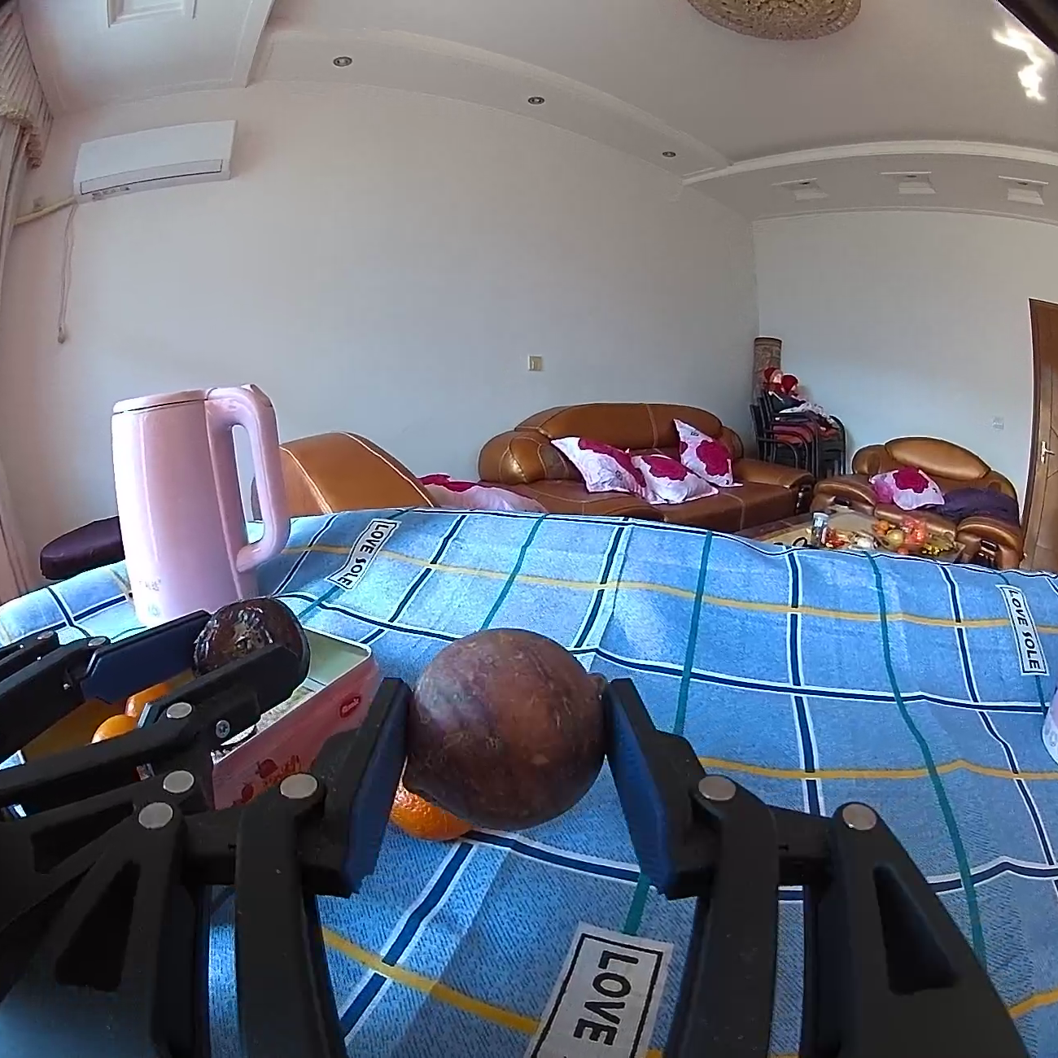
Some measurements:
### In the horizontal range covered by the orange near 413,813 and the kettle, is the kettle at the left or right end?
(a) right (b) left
b

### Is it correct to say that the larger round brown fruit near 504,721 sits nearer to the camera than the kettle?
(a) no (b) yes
b

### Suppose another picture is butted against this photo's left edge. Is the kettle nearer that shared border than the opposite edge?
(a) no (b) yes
b

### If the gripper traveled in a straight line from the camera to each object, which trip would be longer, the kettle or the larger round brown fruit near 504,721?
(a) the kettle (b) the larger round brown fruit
a

